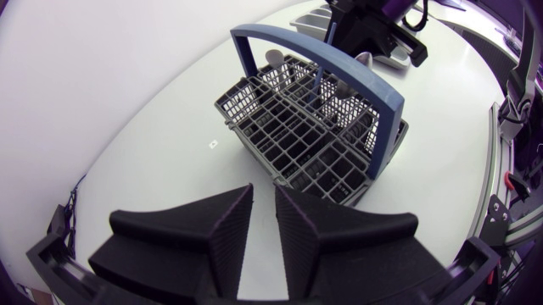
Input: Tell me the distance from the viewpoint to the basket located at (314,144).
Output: about 190 mm
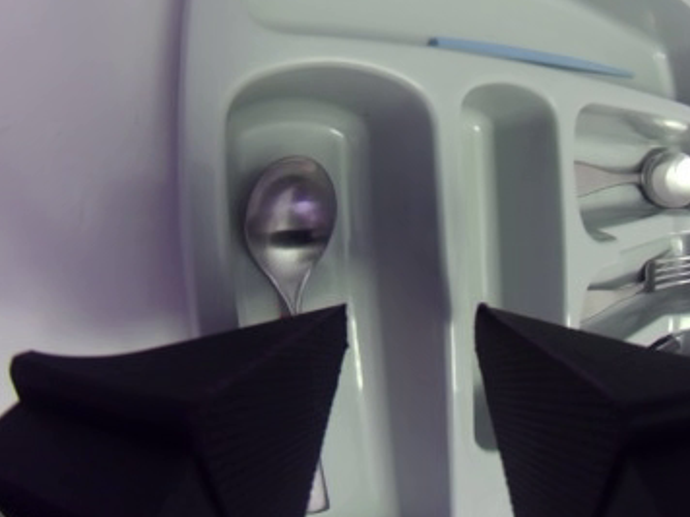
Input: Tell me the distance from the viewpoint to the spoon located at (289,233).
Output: about 131 mm
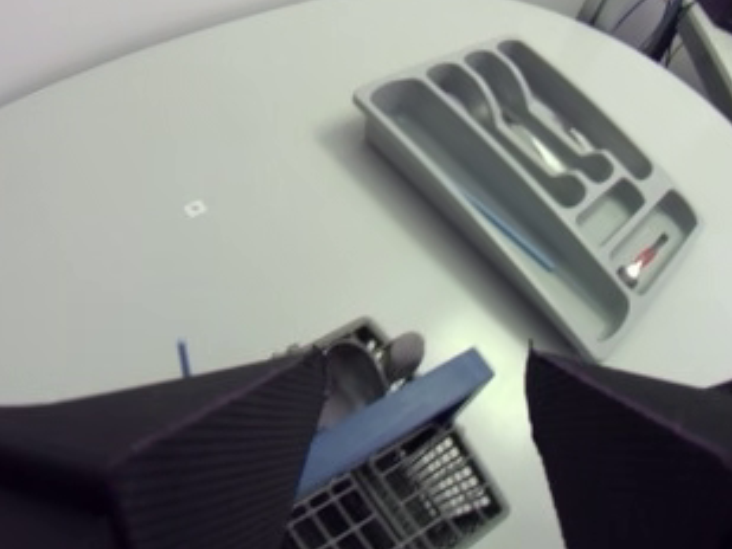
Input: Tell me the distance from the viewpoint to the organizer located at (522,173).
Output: about 515 mm
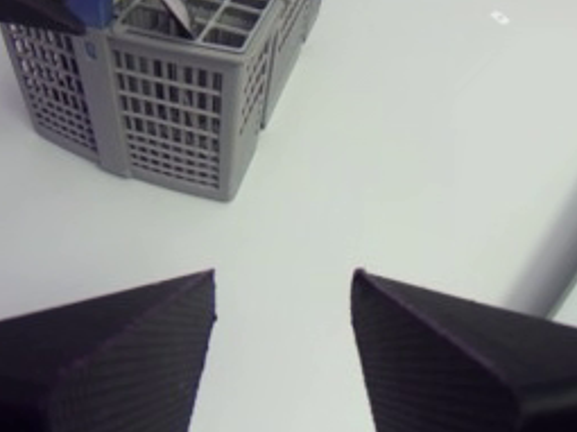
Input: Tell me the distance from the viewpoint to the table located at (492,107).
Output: about 382 mm
